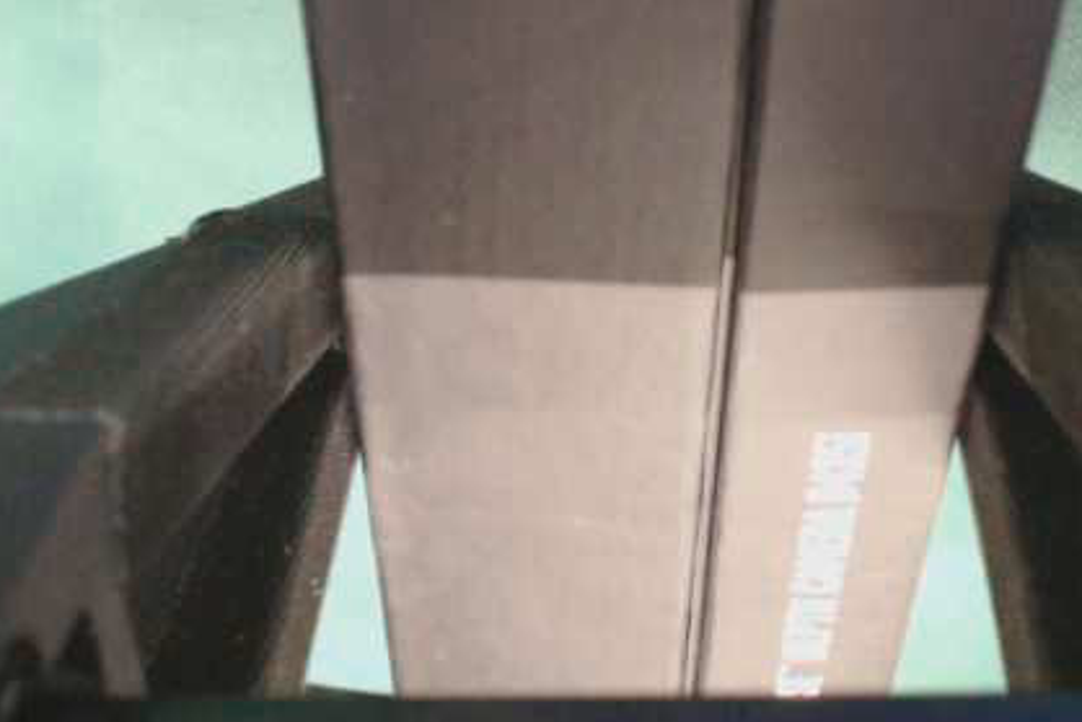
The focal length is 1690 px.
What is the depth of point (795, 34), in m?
0.107
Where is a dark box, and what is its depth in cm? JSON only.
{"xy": [630, 19], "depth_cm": 10.6}
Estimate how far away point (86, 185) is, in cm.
28.6
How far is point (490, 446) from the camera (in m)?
0.133
